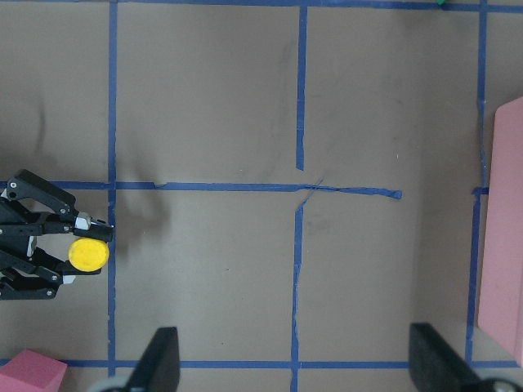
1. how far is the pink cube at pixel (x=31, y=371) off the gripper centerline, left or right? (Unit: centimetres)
29.8cm to the left or so.
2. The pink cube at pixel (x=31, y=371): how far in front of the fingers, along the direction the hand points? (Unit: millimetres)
Approx. 279mm.
